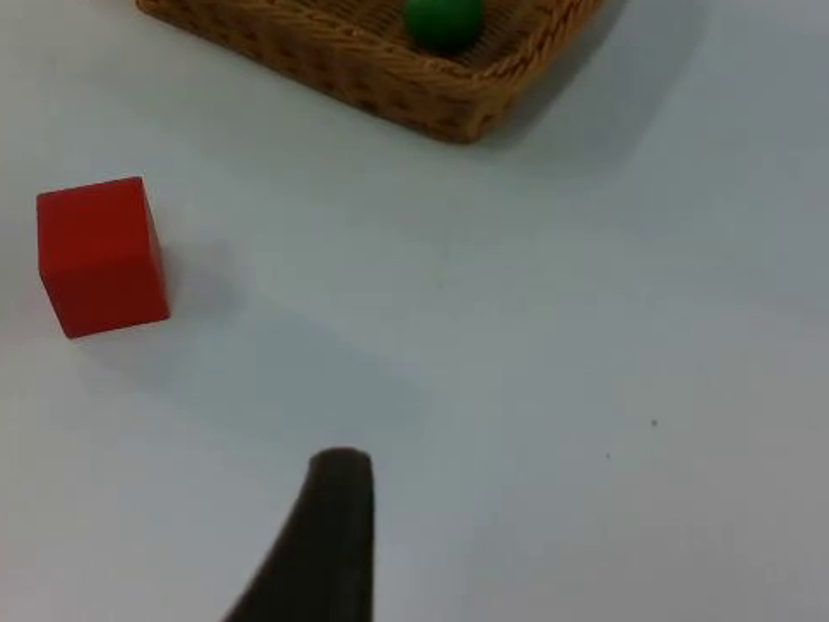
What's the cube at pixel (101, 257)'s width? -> 5.1 centimeters.
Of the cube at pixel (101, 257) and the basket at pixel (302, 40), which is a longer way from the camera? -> The basket.
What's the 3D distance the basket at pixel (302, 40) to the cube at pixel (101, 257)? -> 16.4 centimeters.
